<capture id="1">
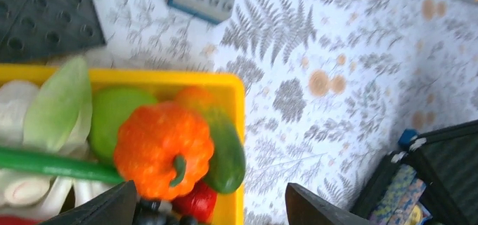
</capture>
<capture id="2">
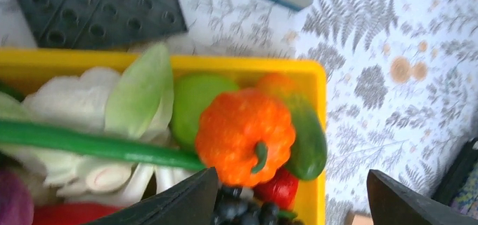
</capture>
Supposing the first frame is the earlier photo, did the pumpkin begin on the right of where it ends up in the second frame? no
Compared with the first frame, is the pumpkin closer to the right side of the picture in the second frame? yes
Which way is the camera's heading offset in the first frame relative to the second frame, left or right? right
